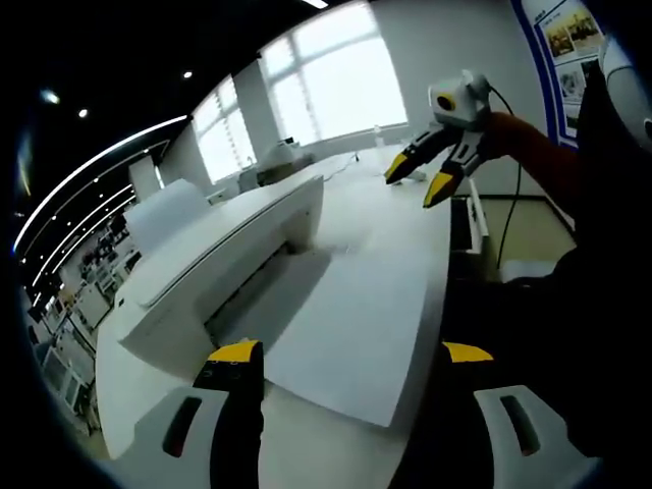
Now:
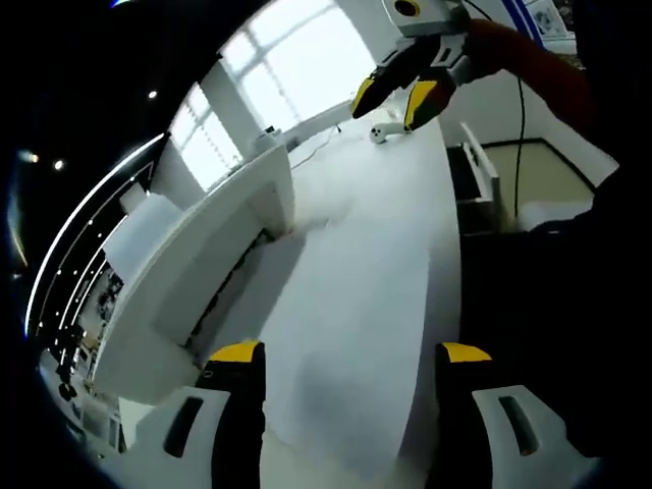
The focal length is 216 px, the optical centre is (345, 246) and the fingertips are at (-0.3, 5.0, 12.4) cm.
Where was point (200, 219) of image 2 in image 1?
[244, 231]
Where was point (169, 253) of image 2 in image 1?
[214, 255]
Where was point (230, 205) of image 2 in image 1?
[270, 222]
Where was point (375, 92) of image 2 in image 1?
[405, 166]
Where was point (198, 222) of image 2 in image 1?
[242, 233]
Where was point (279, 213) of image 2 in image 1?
[306, 232]
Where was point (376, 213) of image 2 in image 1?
[386, 249]
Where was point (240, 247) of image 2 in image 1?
[266, 254]
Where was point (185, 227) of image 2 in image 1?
[232, 237]
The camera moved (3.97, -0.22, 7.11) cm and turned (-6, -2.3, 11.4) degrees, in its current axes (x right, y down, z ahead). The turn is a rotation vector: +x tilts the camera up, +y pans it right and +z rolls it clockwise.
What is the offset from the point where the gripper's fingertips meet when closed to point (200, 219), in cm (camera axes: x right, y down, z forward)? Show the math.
Same point in image 1: (244, 231)
Lens distortion: too large to triangulate
Depth ≈ 18.6 cm
Right of the camera ≈ -15.2 cm
Down from the camera ≈ -2.8 cm
Offset = (right, down, depth) - fingertips = (-15.2, -2.8, 18.6) - (-0.3, 5.0, 12.4) = (-14.9, -7.8, 6.2) cm
Is that point where the fingertips would close? no
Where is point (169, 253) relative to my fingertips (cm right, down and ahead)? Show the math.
Same point in image 1: (214, 255)
Lens distortion: too large to triangulate
Depth ≈ 15.3 cm
Right of the camera ≈ -16.7 cm
Down from the camera ≈ 0.6 cm
Offset = (right, down, depth) - fingertips = (-16.7, 0.6, 15.3) - (-0.3, 5.0, 12.4) = (-16.4, -4.4, 2.9) cm
Is that point where the fingertips would close? no
